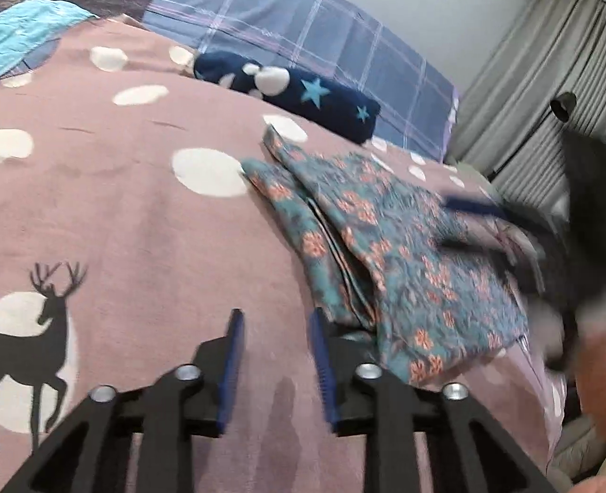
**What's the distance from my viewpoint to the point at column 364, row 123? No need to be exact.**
approximately 19in

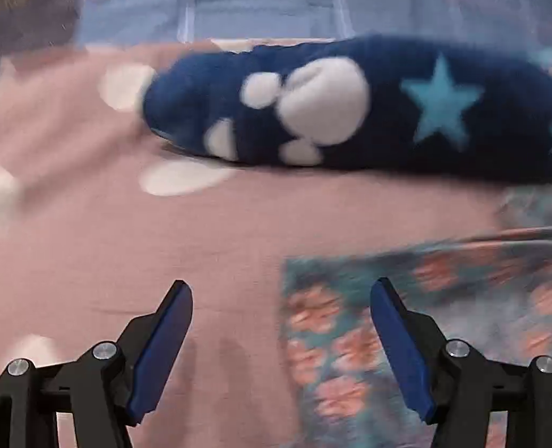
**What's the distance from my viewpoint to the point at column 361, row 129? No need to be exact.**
approximately 8in

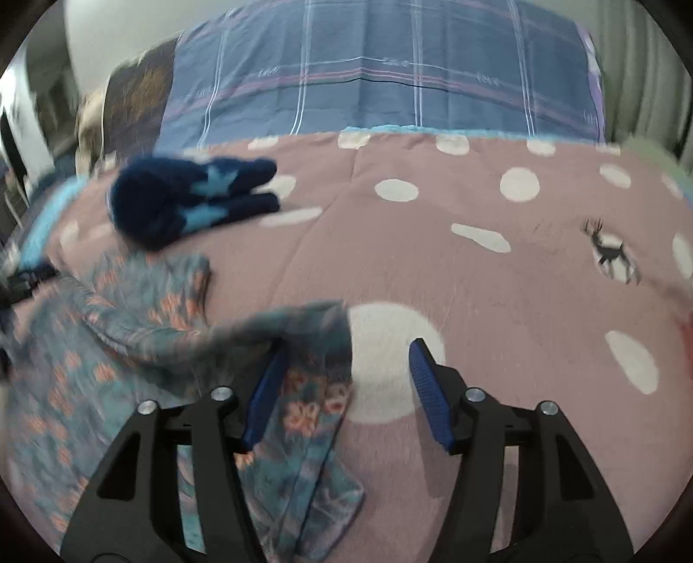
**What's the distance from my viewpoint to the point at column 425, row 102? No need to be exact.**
approximately 21in

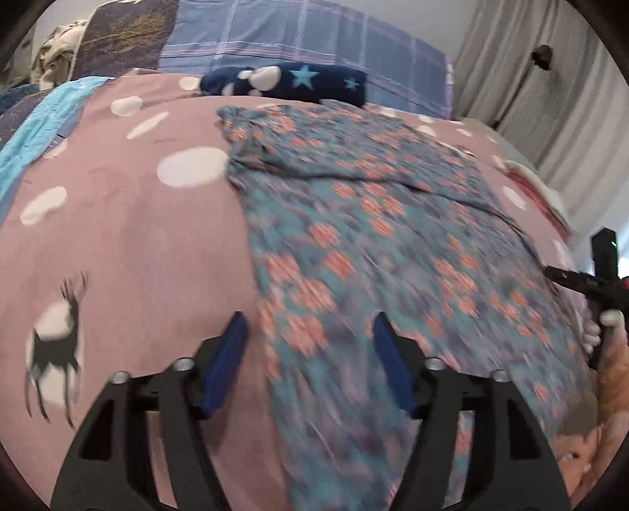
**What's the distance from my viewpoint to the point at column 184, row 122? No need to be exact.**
approximately 10in

